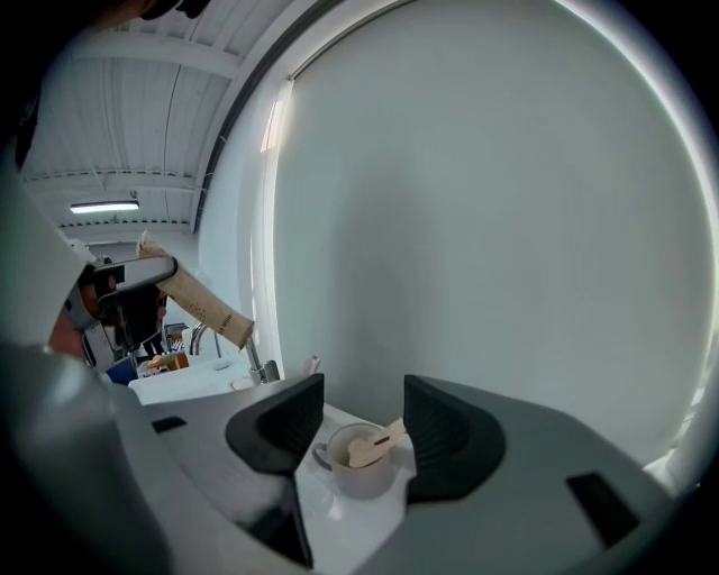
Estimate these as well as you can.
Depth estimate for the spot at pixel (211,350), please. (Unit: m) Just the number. 1.234
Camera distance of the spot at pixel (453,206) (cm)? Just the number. 30.8
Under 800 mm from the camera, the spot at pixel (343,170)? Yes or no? Yes.
